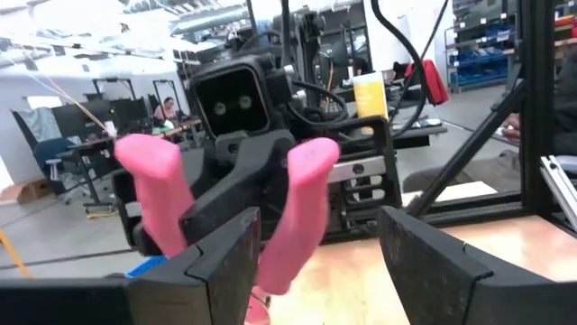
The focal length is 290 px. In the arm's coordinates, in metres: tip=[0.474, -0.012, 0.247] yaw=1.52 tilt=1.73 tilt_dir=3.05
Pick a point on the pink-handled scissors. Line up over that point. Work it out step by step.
Pink-handled scissors: pixel (302, 212)
Going straight down, the gripper lands: below the picture
Gap right in the picture ~ -0.004 m
Gap up in the picture ~ -0.012 m (measured parallel to the ground, though from here the point appears above the landing spot)
Picture right, in the arm's axes = (cos(yaw), sin(yaw)) = (cos(1.52), sin(1.52)) = (0.051, 0.999)
Picture up, in the arm's axes = (-sin(yaw), cos(yaw)) = (-0.999, 0.051)
Move = gap right * picture right + gap up * picture up = -0.004 * (0.051, 0.999) + (-0.012) * (-0.999, 0.051) = (0.012, -0.005) m
New position = tip + move = (0.474, -0.012) + (0.012, -0.005) = (0.486, -0.017) m
Distance to move = sqrt(0.012**2 + (-0.005)**2) = 0.013 m
Already lined up (within 0.02 m)? 0.013 < 0.02, so yes
